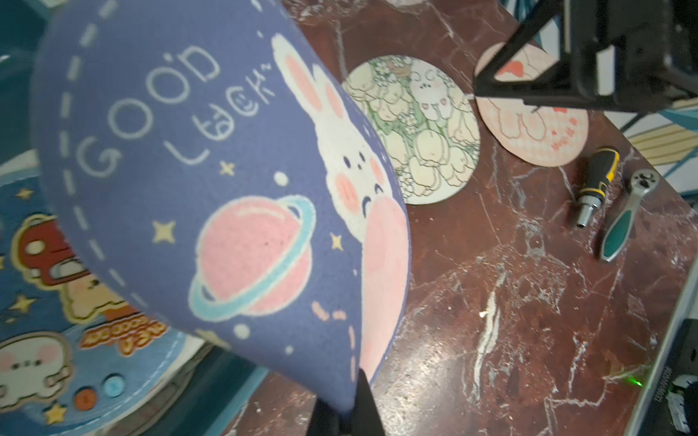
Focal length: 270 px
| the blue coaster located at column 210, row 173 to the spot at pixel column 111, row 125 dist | 0.020 m. |
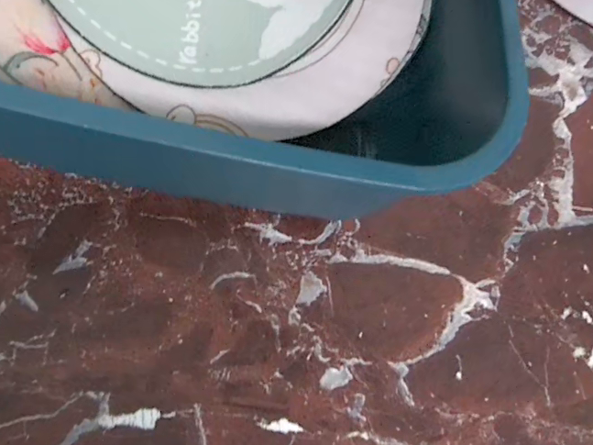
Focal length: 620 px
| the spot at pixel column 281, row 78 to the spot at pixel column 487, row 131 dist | 0.086 m. |
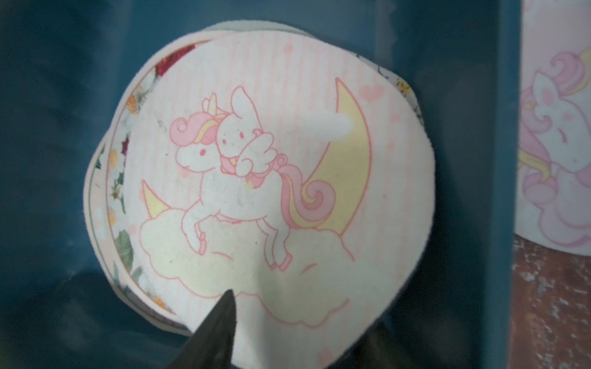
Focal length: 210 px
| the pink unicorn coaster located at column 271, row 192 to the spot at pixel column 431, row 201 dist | 0.079 m. |
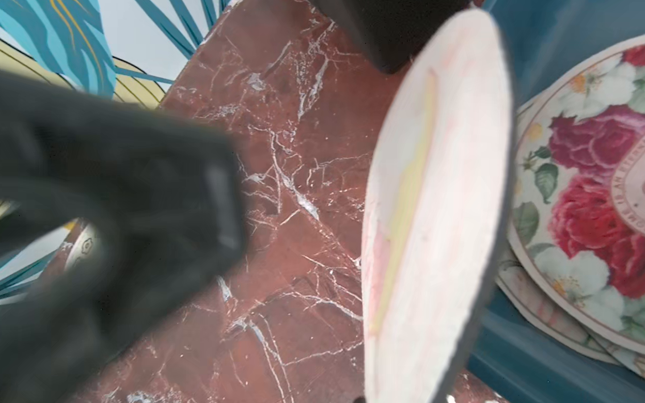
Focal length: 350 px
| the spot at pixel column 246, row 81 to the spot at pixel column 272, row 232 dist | 0.185 m. |
